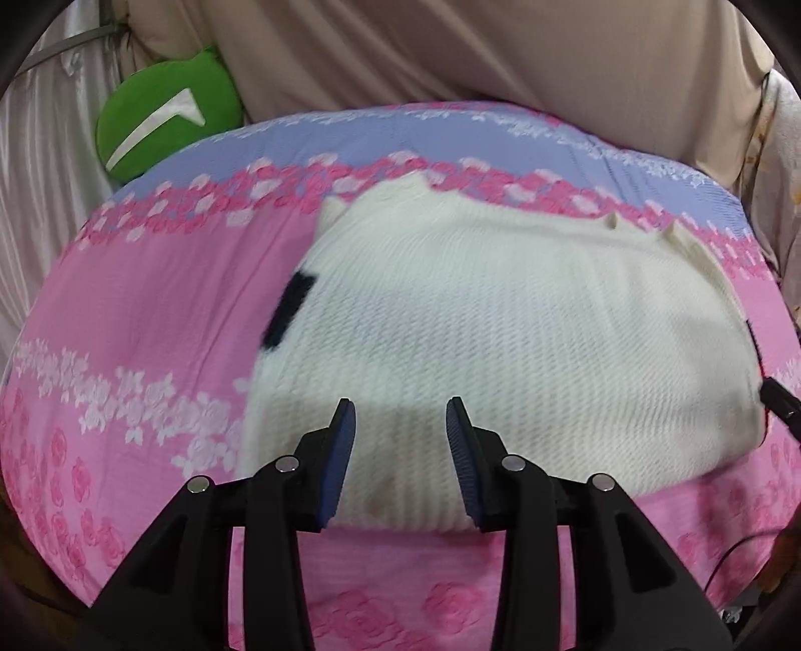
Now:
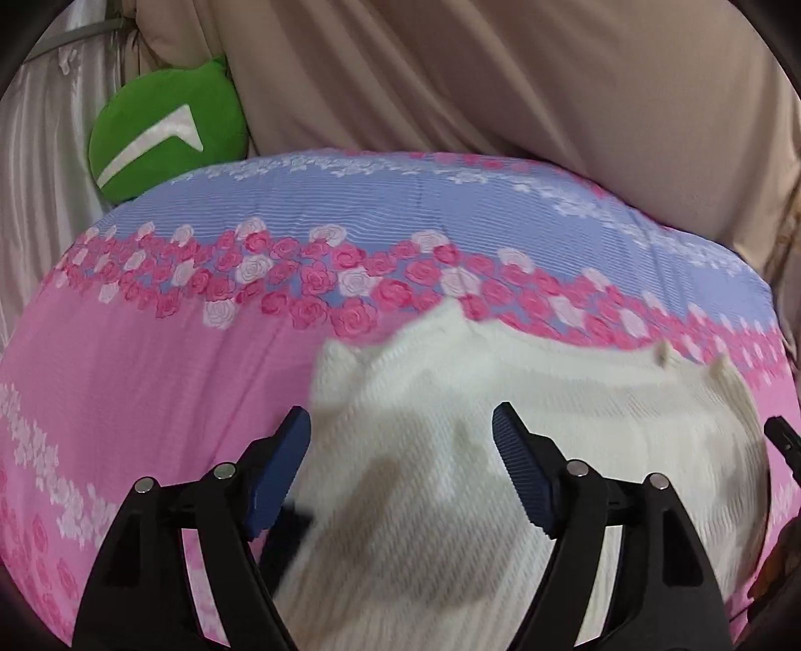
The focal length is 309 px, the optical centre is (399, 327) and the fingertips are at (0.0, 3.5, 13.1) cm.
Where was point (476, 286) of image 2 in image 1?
[440, 179]
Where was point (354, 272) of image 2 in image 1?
[345, 179]
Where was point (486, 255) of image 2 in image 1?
[449, 162]
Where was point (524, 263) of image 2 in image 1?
[482, 165]
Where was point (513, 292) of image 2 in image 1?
[472, 181]
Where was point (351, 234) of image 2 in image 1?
[341, 157]
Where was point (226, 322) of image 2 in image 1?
[246, 221]
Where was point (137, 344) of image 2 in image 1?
[169, 254]
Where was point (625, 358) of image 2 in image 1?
[575, 221]
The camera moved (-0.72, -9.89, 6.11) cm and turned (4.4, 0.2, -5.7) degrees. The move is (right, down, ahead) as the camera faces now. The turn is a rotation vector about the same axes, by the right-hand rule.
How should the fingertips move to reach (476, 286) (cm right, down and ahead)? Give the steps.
Match in image 1: (440, 179)
Lens distortion: too large to triangulate
Depth ~ 26.4 cm
Right of the camera ~ 6.7 cm
Down from the camera ~ -3.7 cm
Offset = (right, down, depth) - fingertips = (6.7, -3.7, 26.4) - (0.0, 3.5, 13.1) = (6.7, -7.2, 13.3) cm
If I closed now, would that point be between the fingertips? no
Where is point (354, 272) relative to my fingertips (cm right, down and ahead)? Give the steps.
Match in image 1: (345, 179)
Lens distortion: too large to triangulate
Depth ~ 26.3 cm
Right of the camera = (x - centre x) * depth / focal length = (354 - 399) * 26.3 / 309 = -3.8 cm
Down from the camera = (y - centre y) * depth / focal length = (272 - 327) * 26.3 / 309 = -4.7 cm
Offset = (right, down, depth) - fingertips = (-3.8, -4.7, 26.3) - (0.0, 3.5, 13.1) = (-3.8, -8.2, 13.2) cm
If I closed now, would that point be between the fingertips? no
